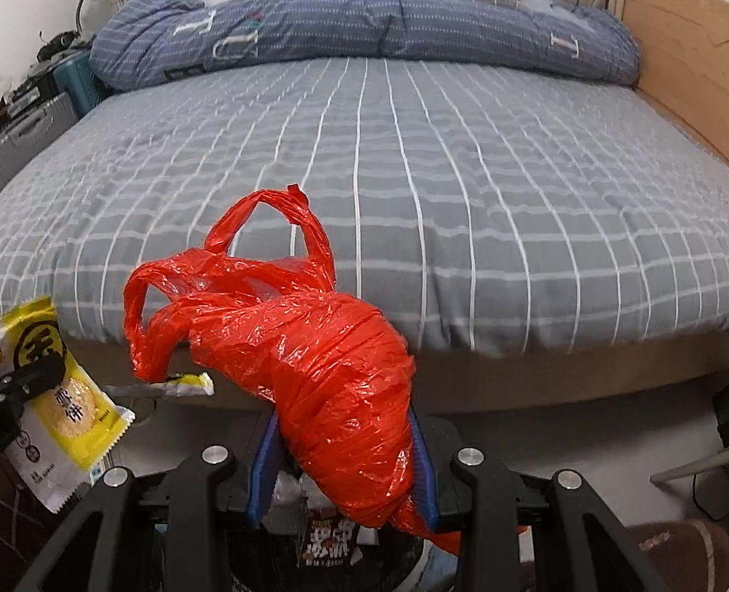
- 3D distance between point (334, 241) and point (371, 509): 7.8 inches
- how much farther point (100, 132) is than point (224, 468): 19.5 inches
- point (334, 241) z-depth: 9.9 inches
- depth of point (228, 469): 2.7 inches
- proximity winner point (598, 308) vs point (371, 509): Point (371, 509)
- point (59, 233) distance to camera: 11.4 inches
